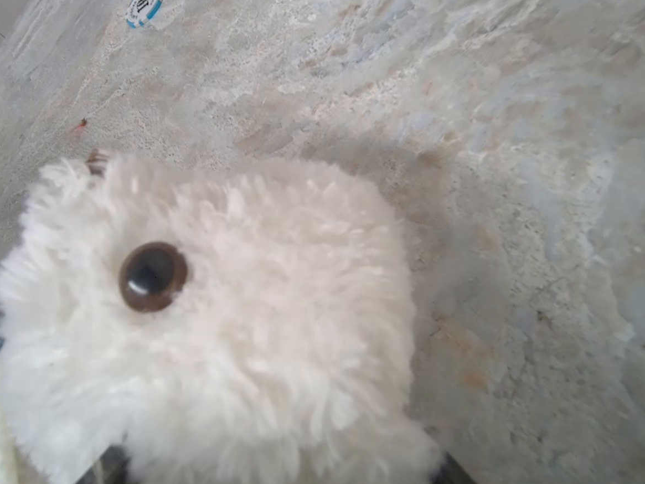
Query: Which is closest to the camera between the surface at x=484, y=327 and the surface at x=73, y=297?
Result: The surface at x=73, y=297.
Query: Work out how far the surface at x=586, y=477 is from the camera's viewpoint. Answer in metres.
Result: Around 0.117 metres.
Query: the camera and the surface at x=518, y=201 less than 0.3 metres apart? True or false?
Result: True.
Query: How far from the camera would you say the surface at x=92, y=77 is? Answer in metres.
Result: Around 0.294 metres.
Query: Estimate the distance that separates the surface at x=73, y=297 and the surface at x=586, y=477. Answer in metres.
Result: Around 0.144 metres.
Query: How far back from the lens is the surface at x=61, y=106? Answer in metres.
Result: Around 0.299 metres.
